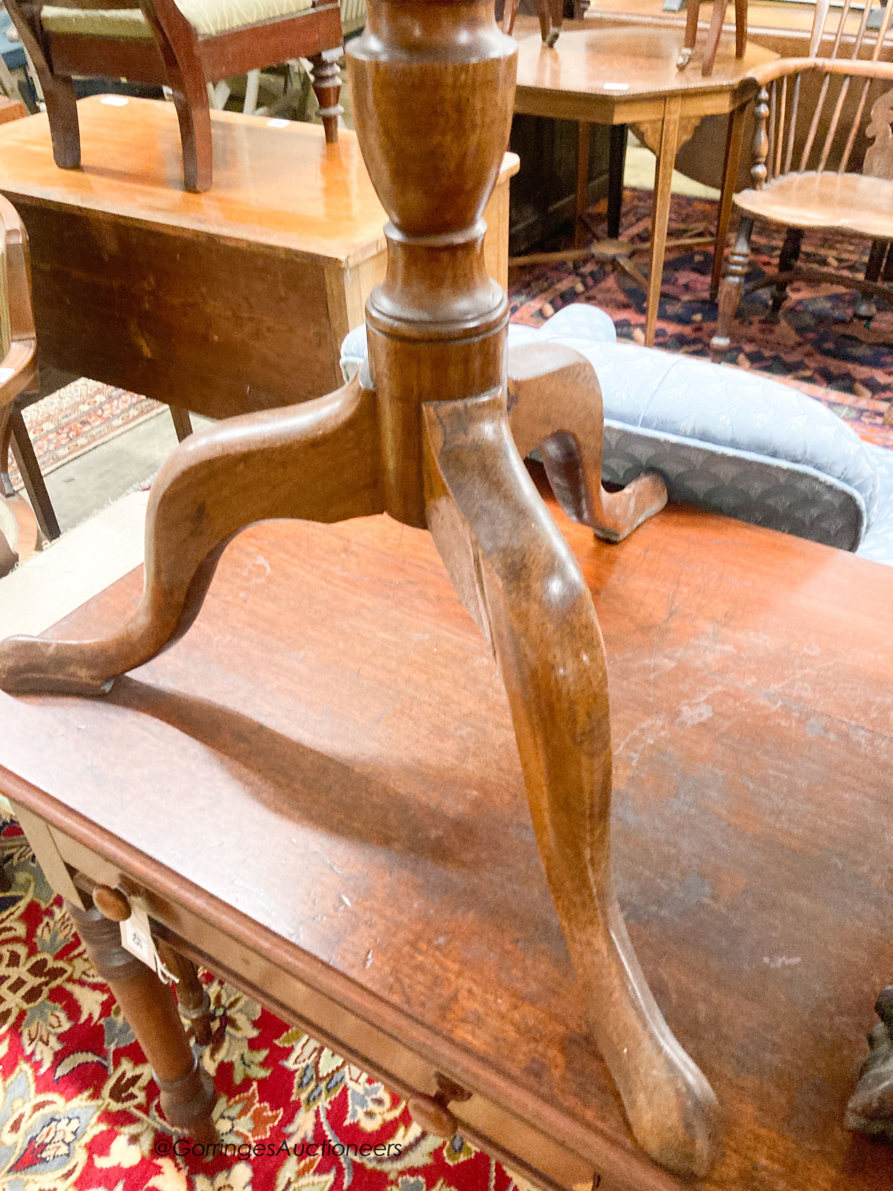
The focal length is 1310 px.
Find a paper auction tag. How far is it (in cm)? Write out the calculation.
Pixel: (143, 944)
Edges: (131, 902), (166, 983)
Span in pixels = √((166 − 131)² + (983 − 902)²) = 88 px
Actual span ≈ 6.3 cm
Depth = focal length × actual span / span in pixels = 1310 × 6.3 / 88 = 93.8 cm
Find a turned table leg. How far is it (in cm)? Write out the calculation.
Pixel: (151, 1026)
Edges: (68, 902), (213, 1142)
Span in pixels = √((213 − 68)² + (1142 − 902)²) = 280 px
Actual span ≈ 22.9 cm
Depth = focal length × actual span / span in pixels = 1310 × 22.9 / 280 = 107.1 cm
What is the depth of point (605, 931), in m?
0.715
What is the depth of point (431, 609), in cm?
96.0
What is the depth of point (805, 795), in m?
0.820
